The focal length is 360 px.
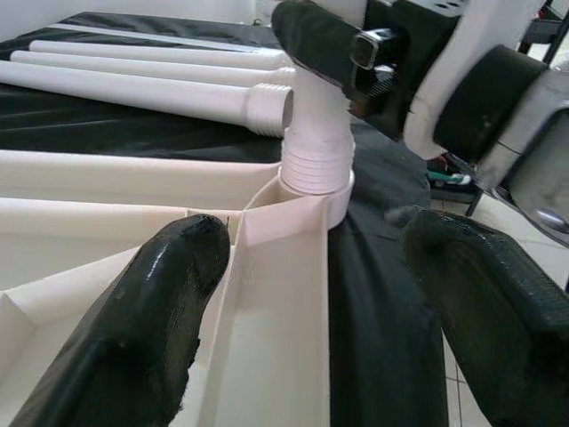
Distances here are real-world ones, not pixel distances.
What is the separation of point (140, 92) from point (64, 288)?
30.8 centimetres

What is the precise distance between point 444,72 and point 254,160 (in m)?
0.271

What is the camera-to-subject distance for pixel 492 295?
6.4 cm

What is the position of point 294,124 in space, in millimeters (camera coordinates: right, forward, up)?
(5, 275, 67)

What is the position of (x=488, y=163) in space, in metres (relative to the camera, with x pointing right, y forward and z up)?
(0.077, 0.138, 0.019)

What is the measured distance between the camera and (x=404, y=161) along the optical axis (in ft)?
1.332

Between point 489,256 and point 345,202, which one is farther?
point 345,202

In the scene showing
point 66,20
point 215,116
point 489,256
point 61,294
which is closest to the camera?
point 489,256

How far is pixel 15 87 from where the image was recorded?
523 millimetres

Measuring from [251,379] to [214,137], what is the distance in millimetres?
289

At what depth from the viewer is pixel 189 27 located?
2.706ft

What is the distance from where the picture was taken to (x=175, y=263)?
0.072 meters

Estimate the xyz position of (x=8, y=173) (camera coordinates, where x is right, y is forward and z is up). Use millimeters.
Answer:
(-263, 337, 37)

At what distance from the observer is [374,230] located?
31.2 cm

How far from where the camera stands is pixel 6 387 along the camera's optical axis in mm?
203

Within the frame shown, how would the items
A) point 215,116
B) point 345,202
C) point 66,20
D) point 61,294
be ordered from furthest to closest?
point 66,20, point 215,116, point 345,202, point 61,294

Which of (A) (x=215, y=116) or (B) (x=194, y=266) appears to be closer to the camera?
(B) (x=194, y=266)

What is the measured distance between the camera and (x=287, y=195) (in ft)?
1.011

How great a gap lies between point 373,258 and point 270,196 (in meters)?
0.100

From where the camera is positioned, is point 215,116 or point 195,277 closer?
point 195,277

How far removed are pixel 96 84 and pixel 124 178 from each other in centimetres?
21.5

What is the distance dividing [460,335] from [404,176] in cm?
32.7

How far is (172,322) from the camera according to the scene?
0.065 metres
